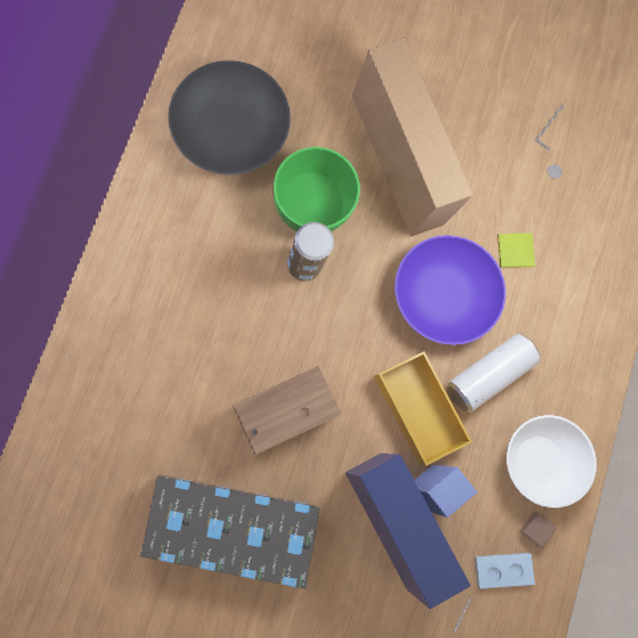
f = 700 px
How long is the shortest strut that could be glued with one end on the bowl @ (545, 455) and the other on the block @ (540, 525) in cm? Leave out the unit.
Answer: 1.8
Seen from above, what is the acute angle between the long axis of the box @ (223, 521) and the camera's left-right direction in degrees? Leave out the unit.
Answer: 10
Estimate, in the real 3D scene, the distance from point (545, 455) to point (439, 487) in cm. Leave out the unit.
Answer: 22.6
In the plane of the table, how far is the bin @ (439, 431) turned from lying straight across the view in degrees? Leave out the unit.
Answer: 63
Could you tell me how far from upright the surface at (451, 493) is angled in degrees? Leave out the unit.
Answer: 90
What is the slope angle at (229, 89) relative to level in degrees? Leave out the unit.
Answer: 32
